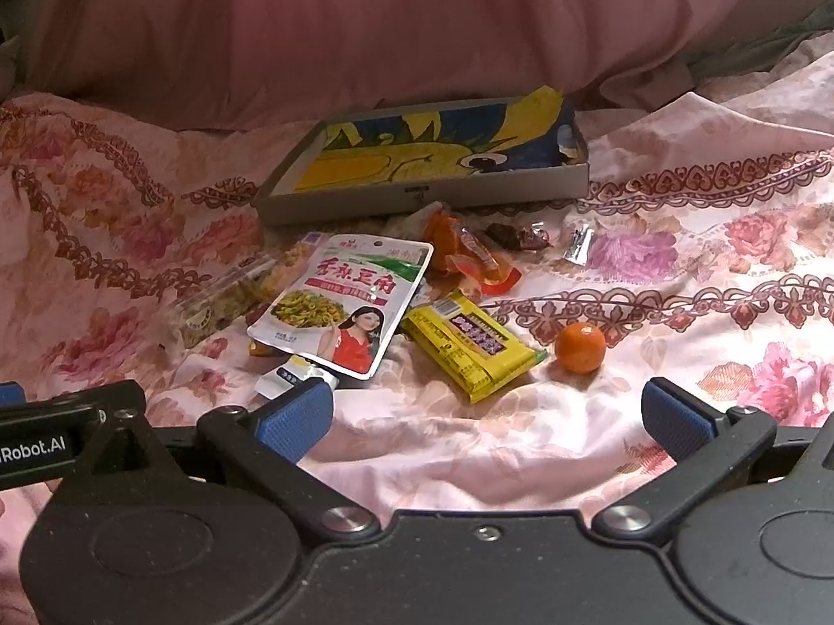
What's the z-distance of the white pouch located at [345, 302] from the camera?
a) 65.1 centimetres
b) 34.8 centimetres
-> b
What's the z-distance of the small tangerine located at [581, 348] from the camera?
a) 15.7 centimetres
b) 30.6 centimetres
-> b
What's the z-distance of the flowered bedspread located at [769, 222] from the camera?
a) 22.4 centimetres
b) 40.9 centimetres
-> b
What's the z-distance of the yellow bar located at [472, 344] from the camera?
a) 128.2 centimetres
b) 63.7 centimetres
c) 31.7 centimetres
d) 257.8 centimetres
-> c
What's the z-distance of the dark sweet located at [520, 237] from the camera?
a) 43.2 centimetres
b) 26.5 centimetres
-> a
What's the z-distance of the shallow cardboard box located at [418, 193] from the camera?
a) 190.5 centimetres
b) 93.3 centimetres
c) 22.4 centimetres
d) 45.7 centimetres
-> d
